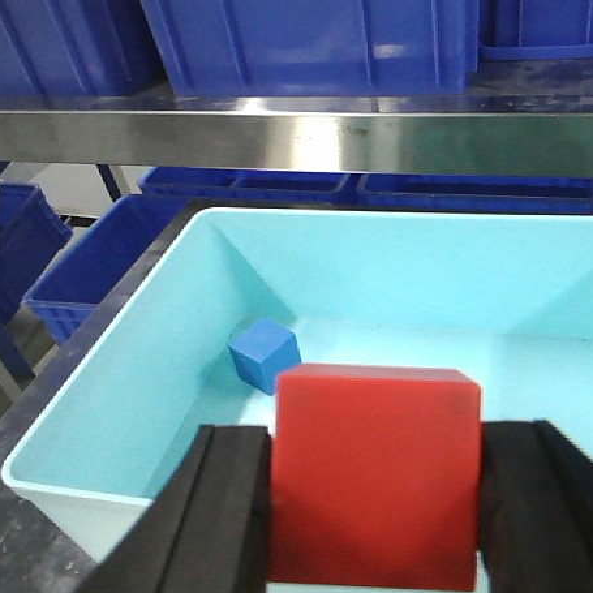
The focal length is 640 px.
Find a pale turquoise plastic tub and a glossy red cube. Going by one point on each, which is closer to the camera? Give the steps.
Pale turquoise plastic tub: pixel (112, 392), depth ~ 36.1 cm
Glossy red cube: pixel (379, 476), depth ~ 10.4 cm
Depths: 10.4 < 36.1
Closer: glossy red cube
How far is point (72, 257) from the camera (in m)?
1.141
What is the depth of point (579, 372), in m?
0.431
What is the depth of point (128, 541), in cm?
7.9
